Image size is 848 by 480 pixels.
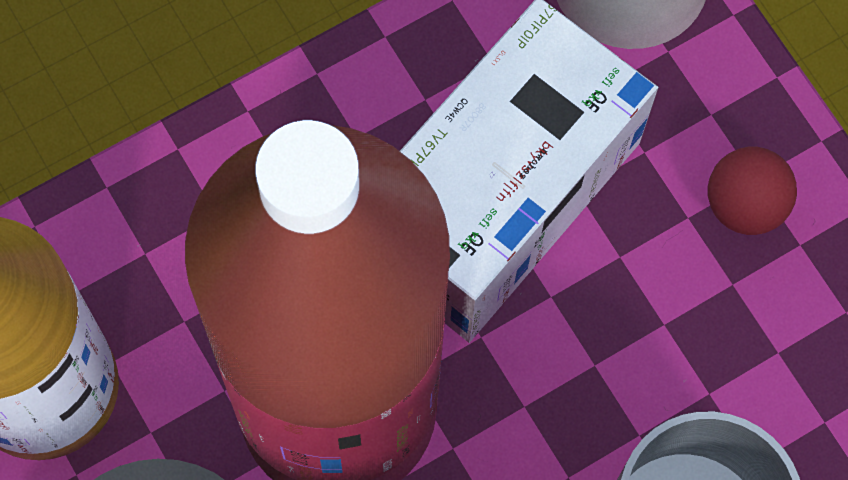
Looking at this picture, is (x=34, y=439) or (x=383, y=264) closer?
(x=383, y=264)

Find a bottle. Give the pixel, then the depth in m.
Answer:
[324,300], 0.612 m

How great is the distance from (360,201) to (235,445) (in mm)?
296

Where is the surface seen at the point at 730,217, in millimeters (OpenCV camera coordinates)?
(136, -10, 873)

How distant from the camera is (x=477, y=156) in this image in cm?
83.3

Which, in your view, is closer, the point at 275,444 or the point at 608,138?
the point at 275,444

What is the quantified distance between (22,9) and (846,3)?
0.690m

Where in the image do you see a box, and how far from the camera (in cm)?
(525,153), 83.4 cm

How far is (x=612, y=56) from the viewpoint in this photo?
0.848 meters

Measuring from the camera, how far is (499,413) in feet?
2.861

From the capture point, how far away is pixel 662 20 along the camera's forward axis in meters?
0.898

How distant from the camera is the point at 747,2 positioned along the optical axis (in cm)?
93.4

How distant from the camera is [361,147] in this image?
0.633 meters

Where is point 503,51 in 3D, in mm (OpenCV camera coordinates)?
(34, -81, 848)

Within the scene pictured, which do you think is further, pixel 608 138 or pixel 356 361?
pixel 608 138

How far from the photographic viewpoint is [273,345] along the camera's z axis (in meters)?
0.630

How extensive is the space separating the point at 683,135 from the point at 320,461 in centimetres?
25.5

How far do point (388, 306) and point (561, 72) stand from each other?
24.8 cm

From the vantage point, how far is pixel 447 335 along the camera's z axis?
883 mm
